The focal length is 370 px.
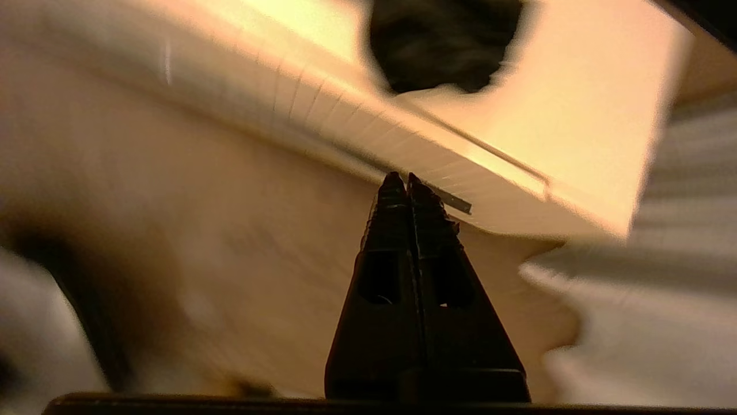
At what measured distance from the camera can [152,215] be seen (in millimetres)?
670

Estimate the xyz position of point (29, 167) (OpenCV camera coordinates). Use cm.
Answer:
(-58.2, -6.9, 62.3)

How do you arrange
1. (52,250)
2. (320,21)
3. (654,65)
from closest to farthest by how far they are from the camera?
(320,21) < (654,65) < (52,250)

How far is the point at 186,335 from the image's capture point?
27.11 inches

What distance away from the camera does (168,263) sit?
67.4cm

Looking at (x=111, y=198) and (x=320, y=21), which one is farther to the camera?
(x=111, y=198)

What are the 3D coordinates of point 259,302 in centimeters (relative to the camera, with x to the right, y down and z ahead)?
(-21.9, 18.5, 72.5)

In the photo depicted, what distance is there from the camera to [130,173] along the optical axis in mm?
664

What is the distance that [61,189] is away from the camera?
63.3 centimetres

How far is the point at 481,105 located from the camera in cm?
34.5

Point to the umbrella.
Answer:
(443, 45)

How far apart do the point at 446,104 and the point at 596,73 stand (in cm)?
16.4

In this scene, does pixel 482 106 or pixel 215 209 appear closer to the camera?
pixel 482 106

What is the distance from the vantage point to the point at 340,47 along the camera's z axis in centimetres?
32.1

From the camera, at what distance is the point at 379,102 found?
0.330 m

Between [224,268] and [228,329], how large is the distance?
11.7 cm

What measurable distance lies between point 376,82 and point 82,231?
611 mm

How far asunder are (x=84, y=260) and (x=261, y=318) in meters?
0.320
